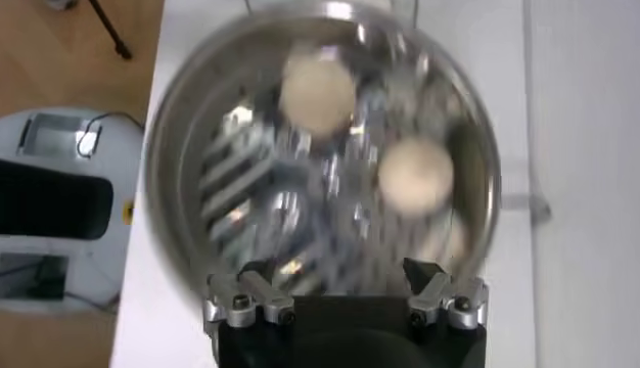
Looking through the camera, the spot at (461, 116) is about 30.7 centimeters away.
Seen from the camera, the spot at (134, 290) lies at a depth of 44.5 centimeters.
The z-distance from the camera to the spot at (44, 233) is 83.1 centimeters.
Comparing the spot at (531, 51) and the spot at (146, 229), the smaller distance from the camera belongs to the spot at (146, 229).
